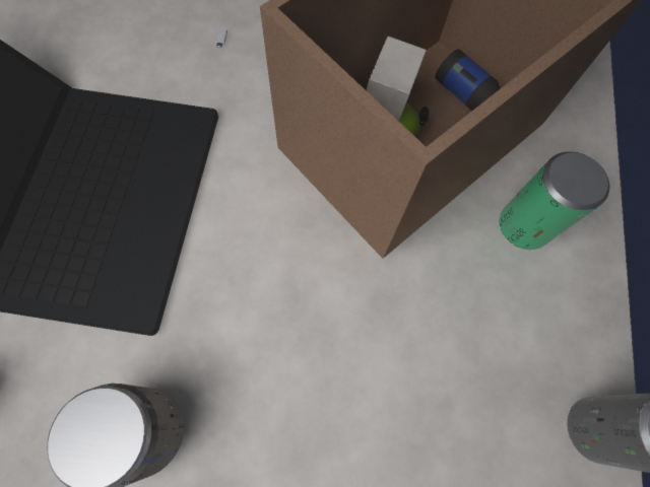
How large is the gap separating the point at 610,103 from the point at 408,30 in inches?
12.05

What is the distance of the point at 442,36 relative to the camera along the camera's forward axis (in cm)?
64.7

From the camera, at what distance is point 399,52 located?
49.9 cm

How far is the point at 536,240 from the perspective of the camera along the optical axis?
1.707ft

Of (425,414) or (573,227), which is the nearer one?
(425,414)

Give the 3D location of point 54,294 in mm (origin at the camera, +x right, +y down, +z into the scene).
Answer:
(-300, 57, 504)

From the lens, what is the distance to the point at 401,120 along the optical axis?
0.536m

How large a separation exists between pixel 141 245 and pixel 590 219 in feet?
1.795

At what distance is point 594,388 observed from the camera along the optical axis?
49.7 cm

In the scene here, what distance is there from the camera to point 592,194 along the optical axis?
1.453ft

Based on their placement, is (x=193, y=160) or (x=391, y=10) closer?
(x=391, y=10)

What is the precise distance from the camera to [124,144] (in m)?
0.574

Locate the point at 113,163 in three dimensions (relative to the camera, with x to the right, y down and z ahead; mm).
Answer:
(-262, -99, 563)

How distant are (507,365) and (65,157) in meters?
0.580

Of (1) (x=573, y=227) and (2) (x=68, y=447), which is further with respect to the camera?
(1) (x=573, y=227)

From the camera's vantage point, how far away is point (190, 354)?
0.498m

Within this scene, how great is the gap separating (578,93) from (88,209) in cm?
66.4
